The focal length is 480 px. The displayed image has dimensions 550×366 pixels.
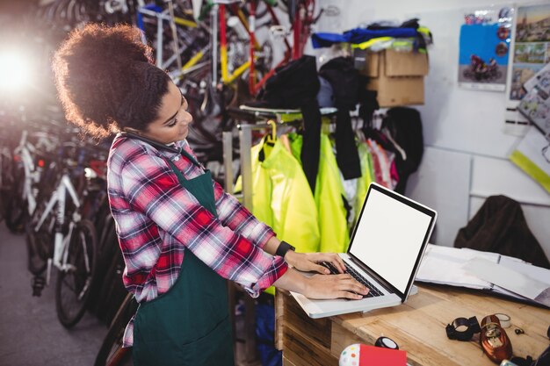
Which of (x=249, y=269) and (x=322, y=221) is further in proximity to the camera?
(x=322, y=221)

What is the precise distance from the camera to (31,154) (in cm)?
432

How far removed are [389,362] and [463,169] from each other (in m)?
1.93

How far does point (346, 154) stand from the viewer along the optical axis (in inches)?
92.3

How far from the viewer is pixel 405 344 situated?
120cm

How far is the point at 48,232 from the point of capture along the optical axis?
12.5 ft

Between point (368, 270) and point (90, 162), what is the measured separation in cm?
234

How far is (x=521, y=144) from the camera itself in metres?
2.43

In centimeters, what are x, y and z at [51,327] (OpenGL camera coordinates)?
(-141, -91, -304)

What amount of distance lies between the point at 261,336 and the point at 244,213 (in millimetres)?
1194

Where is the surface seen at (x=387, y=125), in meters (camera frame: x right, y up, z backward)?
(0.66, 0.34, -2.83)

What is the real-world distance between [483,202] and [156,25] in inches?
165

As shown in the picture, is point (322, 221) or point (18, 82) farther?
point (18, 82)

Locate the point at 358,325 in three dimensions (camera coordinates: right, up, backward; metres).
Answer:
(0.22, -0.38, -1.29)

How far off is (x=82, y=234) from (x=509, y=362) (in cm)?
275

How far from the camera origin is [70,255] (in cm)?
324

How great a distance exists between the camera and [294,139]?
95.4 inches

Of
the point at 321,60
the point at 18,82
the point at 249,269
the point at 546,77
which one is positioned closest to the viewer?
the point at 249,269

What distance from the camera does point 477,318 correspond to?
1336 millimetres

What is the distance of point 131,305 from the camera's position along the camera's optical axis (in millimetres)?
1849

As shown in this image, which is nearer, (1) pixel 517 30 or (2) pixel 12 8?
(1) pixel 517 30

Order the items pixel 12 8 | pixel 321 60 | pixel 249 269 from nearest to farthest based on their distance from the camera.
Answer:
pixel 249 269
pixel 321 60
pixel 12 8

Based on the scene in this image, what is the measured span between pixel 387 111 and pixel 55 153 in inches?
101
